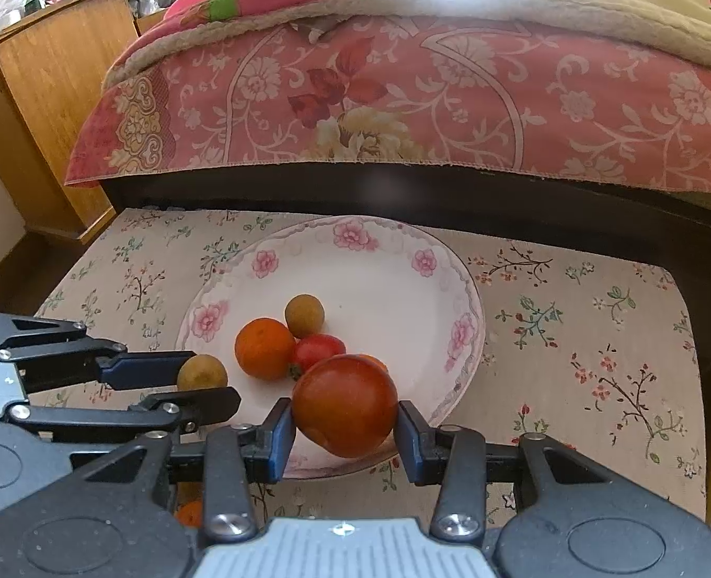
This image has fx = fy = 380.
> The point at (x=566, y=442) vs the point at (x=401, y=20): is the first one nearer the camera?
Yes.
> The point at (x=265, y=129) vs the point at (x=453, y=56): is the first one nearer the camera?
No.
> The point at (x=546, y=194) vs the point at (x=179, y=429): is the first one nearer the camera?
No.
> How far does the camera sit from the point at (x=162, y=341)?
10.7in.
